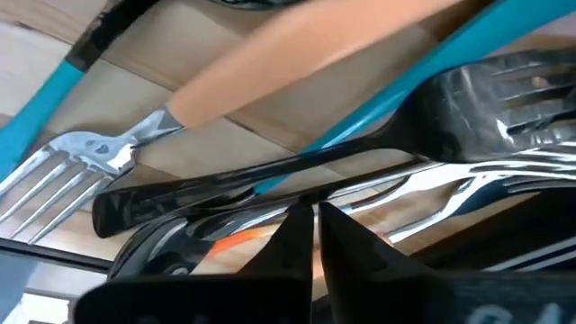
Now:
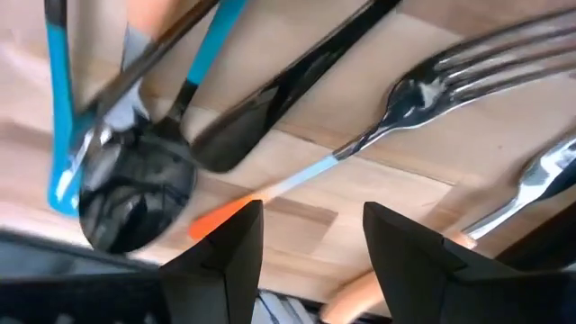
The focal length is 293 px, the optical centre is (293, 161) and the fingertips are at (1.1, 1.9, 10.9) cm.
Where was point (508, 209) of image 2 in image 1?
[428, 220]
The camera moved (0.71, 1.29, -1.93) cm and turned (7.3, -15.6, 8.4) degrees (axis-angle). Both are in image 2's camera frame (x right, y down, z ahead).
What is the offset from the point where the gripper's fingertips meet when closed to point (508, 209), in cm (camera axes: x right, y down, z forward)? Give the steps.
In image 1: (428, 220)
Lens distortion: small
Without the rotation = (428, 220) rotated by (-7.3, 15.6, -8.4) degrees = (562, 244)
Shift in x = 562 - 508 = 54 px
Pixels from centre = 562 - 293 = 269 px
Depth = (focal length * move right - pixels from centre * move ahead) / shift = (293 * 0.71 - 269 * (-1.93)) / 54 = (208.03 - (-519.17)) / 54 = 727.2 / 54 = 13.5 cm
Right of the camera = (x - centre x) * depth / focal length = (508 - 293) * 13.5 / 293 = 9.9 cm
Down from the camera = (y - centre y) * depth / focal length = (209 - 161) * 13.5 / 293 = 2.2 cm
Offset = (right, down, depth) - fingertips = (9.9, 2.2, 13.5) - (1.1, 1.9, 10.9) = (8.8, 0.3, 2.6) cm
Between the fingers? no
